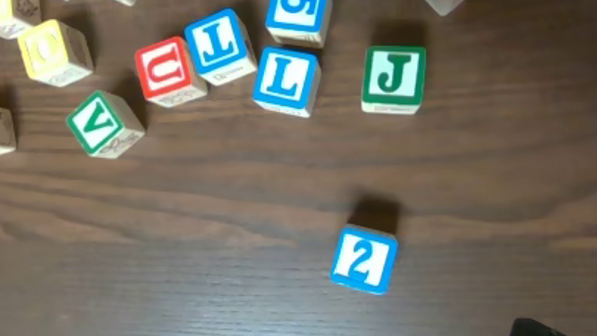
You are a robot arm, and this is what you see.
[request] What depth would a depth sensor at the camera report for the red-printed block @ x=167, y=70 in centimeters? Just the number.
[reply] 27.2
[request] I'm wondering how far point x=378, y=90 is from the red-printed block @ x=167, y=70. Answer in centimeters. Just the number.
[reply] 11.8
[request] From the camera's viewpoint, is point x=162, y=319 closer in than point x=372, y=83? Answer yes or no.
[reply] No
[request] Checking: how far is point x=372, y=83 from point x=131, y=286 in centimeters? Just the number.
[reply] 19.6
